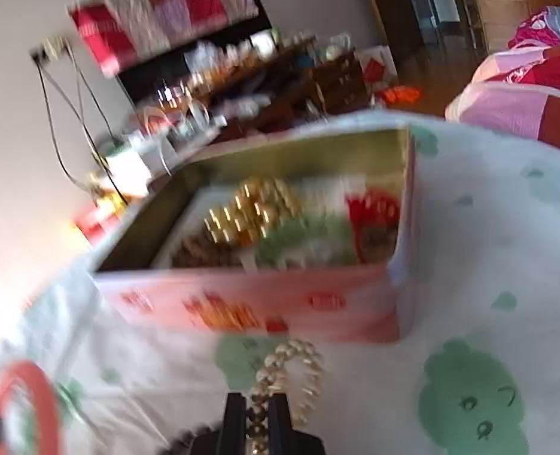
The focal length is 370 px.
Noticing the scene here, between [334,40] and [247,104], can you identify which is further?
[334,40]

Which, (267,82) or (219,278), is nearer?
(219,278)

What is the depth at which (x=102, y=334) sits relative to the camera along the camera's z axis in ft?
0.786

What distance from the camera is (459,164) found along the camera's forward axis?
256mm

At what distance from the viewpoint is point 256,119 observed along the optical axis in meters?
1.448

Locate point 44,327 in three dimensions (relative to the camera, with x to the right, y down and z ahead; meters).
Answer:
(-0.208, 0.079, 0.266)

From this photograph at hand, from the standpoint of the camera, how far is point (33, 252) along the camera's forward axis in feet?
4.142

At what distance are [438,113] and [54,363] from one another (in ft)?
6.832

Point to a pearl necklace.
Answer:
[279, 357]

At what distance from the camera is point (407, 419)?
128 mm

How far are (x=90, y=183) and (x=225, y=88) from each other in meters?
0.685

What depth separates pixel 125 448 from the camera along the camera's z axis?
15.5 centimetres

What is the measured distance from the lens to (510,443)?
0.331ft

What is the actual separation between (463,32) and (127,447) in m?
4.297

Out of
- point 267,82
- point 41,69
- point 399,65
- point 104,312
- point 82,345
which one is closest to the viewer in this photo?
point 82,345

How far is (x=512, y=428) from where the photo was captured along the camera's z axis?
0.345 feet

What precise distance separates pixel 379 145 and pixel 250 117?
122.1 centimetres

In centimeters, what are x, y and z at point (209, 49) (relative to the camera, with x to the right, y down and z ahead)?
(-27.5, -77.9, 142.3)
